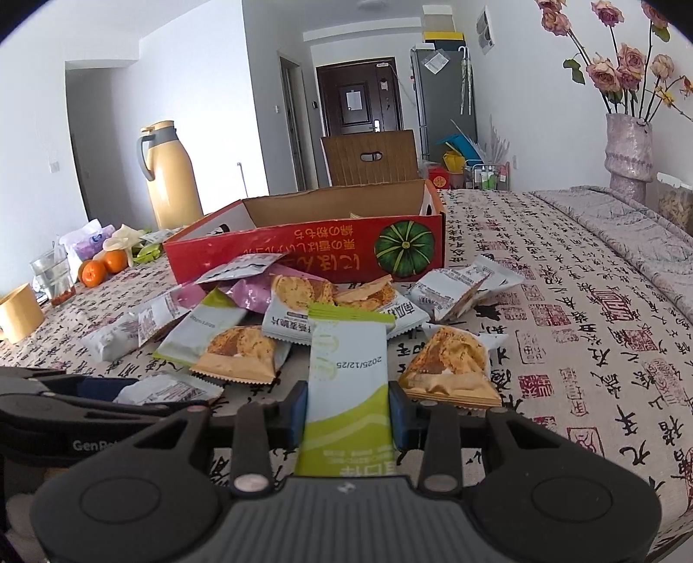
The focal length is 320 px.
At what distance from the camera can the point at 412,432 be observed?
0.094m

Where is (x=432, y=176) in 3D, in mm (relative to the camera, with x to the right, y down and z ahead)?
(540, -876, 1883)

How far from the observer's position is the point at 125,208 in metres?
3.070

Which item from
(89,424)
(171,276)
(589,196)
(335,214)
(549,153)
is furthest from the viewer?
(549,153)

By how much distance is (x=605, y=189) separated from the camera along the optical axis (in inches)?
21.43

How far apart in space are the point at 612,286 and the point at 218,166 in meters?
3.177

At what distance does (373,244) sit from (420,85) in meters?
3.027

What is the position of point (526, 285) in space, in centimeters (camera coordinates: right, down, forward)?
(17.9, -2.8, 28.7)

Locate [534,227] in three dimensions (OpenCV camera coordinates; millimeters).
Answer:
(292, -134, 433)

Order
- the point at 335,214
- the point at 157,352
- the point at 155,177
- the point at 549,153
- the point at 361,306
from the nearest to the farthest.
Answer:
the point at 157,352 → the point at 361,306 → the point at 335,214 → the point at 155,177 → the point at 549,153

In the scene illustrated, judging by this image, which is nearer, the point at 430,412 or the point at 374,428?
the point at 430,412

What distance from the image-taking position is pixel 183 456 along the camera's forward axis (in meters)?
0.061

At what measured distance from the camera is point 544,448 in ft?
0.217

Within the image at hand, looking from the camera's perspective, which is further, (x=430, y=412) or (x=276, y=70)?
(x=276, y=70)

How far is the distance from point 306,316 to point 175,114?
340.7cm

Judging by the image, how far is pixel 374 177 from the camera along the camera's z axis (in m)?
1.246

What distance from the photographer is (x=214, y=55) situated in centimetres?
208.6

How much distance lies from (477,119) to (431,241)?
2933 millimetres

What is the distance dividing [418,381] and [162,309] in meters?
0.237

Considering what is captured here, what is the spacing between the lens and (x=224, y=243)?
326 millimetres

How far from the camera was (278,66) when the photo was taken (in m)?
2.706

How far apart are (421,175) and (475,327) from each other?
1.961 metres
